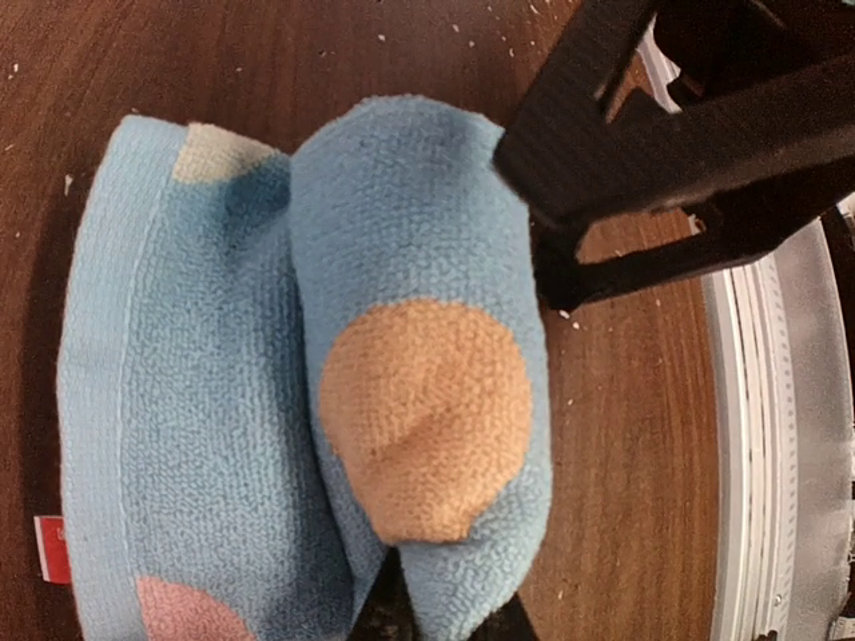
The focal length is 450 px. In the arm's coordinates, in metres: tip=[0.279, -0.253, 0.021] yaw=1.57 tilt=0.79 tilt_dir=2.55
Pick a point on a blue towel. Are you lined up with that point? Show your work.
Blue towel: pixel (352, 326)
Spot straight below the gripper: (403, 545)
Gap right in the picture ≈ -0.030 m
Gap up in the picture ≈ 0.048 m
Picture right, in the arm's axes = (cos(yaw), sin(yaw)) = (cos(1.57), sin(1.57)) = (0.001, 1.000)
Picture up, in the arm's axes = (-sin(yaw), cos(yaw)) = (-1.000, 0.001)
Move = gap right · picture right + gap up · picture up = -0.030 · (0.001, 1.000) + 0.048 · (-1.000, 0.001) = (-0.048, -0.030) m
Target = tip + move = (0.279, -0.253) + (-0.048, -0.030) = (0.231, -0.283) m
Distance to move = √((-0.048)² + (-0.030)²) = 0.057 m
Lined up (within 0.02 m)? 0.057 ≥ 0.02, so no
